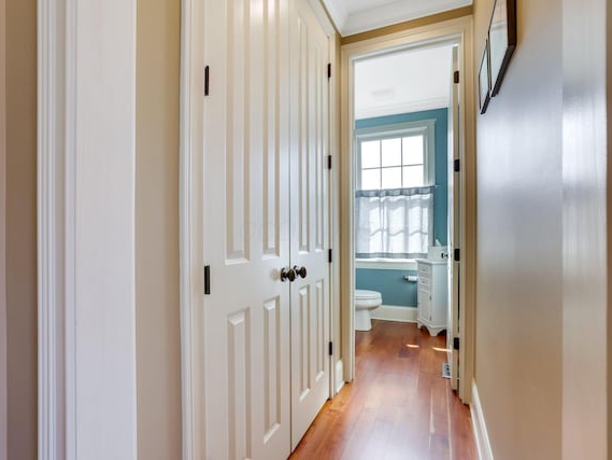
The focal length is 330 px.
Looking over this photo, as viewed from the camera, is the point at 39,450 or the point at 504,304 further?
the point at 504,304

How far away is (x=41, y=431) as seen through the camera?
621 millimetres

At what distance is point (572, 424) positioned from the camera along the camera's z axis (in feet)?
1.35

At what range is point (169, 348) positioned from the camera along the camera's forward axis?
2.95ft

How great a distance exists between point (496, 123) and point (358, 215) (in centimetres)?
306

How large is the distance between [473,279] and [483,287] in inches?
14.6

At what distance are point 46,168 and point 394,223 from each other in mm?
3890

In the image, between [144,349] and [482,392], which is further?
[482,392]

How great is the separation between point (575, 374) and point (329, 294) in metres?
1.78

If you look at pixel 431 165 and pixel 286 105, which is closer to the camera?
pixel 286 105

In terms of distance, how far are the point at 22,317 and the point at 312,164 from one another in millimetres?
1471

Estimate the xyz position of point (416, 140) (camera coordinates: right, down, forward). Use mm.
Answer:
(1395, -1126, 4119)

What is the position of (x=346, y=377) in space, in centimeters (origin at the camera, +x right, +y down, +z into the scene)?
(29, 106, 236)

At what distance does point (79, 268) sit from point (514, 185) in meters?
1.17

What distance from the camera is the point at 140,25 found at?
0.79m

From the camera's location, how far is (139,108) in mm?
793

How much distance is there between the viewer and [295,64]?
5.39 ft

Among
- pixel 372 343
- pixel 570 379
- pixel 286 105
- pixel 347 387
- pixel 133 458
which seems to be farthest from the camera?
pixel 372 343

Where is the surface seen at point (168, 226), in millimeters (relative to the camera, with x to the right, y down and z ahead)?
(-375, -9, 891)

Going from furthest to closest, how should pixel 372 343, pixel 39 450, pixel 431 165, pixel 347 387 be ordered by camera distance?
pixel 431 165
pixel 372 343
pixel 347 387
pixel 39 450

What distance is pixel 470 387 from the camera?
205 centimetres

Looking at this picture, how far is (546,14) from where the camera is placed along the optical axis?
708 millimetres

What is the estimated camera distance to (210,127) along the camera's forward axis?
3.35ft
